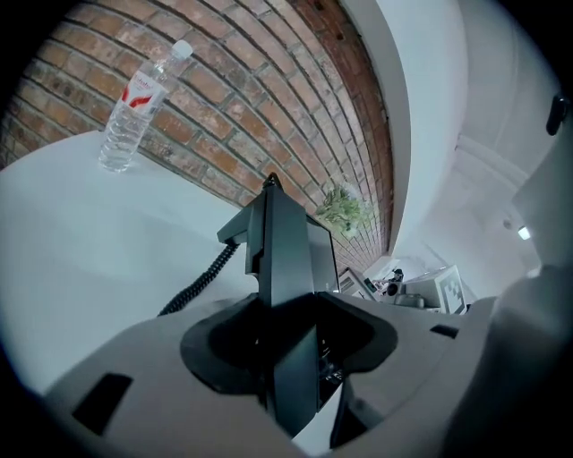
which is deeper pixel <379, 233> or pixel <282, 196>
pixel <379, 233>
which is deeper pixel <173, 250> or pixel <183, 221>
pixel <183, 221>
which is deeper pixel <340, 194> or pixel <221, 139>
pixel <340, 194>
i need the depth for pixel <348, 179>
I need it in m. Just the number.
0.581
